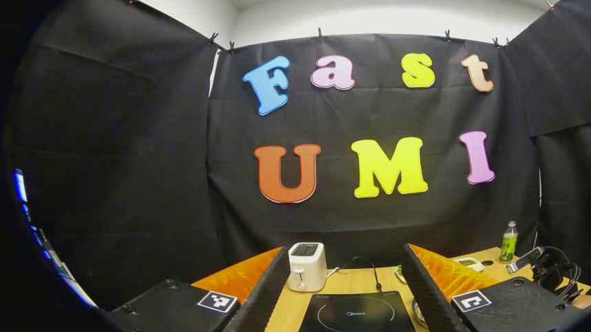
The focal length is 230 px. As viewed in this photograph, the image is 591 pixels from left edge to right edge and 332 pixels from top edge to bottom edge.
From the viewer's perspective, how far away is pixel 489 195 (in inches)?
29.69

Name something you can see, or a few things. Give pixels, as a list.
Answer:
- cooktop (356, 326)

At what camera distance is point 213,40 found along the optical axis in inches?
45.61

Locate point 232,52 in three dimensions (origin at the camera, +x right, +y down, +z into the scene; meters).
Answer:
(-0.455, -0.795, 1.212)

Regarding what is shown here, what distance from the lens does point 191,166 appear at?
99.3 cm

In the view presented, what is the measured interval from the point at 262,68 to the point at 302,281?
119.0cm

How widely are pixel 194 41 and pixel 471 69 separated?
1.69m

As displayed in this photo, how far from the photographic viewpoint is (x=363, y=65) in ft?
3.43

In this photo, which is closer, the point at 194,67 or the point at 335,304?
the point at 335,304

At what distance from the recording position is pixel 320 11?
5.264 feet

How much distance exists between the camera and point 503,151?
75.8 cm

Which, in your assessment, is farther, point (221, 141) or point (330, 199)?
point (221, 141)

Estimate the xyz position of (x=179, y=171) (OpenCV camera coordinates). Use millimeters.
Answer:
(-549, 37, 929)

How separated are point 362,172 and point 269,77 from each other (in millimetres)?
765

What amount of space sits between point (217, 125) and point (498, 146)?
151.2 cm

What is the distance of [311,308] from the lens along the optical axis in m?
0.50

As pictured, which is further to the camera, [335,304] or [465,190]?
[465,190]

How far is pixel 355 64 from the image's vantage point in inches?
41.55
